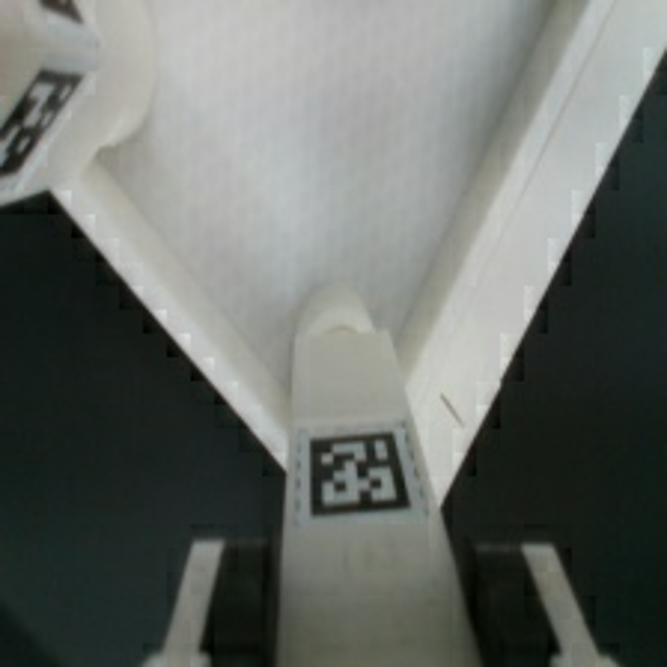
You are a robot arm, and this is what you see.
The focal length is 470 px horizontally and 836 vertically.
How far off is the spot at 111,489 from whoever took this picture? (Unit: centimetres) The depth is 19.1 centimetres.
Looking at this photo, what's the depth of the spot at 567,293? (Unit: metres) Depth: 0.199 metres.
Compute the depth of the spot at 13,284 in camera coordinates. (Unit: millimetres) Looks like 176 millimetres.
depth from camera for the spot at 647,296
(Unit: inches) It's roughly 8.0 inches from the lens.
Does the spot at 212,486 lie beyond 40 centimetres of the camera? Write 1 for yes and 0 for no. 0
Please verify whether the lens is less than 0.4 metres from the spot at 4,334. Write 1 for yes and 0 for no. 1
